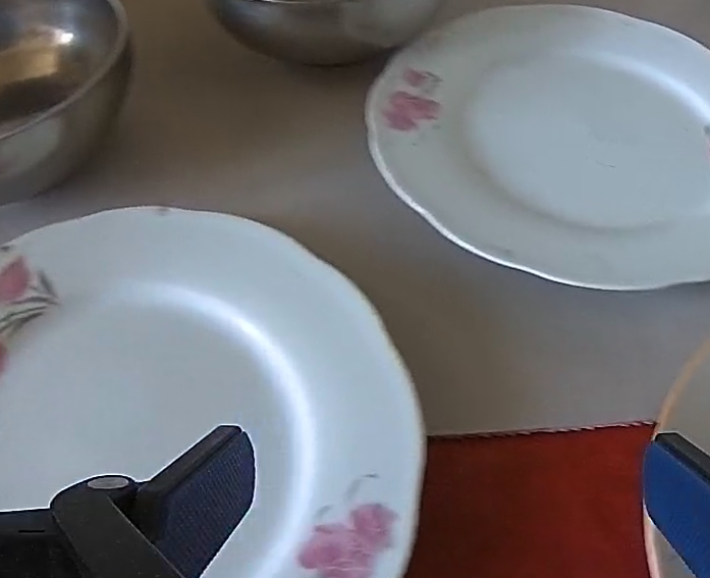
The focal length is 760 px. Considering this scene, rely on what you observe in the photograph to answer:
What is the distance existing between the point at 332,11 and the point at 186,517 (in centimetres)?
22.1

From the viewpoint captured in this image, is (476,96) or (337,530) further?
(476,96)

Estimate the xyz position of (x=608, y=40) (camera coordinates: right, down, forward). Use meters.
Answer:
(0.113, -0.113, 0.318)

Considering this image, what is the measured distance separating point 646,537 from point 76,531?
151 mm

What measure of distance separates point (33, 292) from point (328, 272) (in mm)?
99

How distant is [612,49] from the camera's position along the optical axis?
317 millimetres

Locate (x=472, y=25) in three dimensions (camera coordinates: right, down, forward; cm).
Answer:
(5.0, -11.7, 32.2)

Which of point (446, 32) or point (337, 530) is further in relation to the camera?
point (446, 32)

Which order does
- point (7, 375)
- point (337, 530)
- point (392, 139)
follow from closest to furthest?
point (337, 530) → point (7, 375) → point (392, 139)

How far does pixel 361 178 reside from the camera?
0.281 metres

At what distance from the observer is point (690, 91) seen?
29.8 centimetres

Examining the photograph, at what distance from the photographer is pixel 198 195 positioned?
279 millimetres

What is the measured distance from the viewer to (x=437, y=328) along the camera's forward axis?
0.782ft

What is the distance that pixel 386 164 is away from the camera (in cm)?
26.2

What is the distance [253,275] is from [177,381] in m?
0.041

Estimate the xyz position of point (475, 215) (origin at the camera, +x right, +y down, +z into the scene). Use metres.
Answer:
(0.040, -0.024, 0.250)

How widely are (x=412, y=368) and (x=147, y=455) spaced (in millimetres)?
83

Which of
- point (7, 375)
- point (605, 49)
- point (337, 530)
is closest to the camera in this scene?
point (337, 530)

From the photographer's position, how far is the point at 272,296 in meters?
0.232

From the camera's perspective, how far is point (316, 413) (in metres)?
0.211

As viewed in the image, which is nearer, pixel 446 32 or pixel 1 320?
pixel 1 320

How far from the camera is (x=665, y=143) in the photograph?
281mm

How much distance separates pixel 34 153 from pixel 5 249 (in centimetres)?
3.4
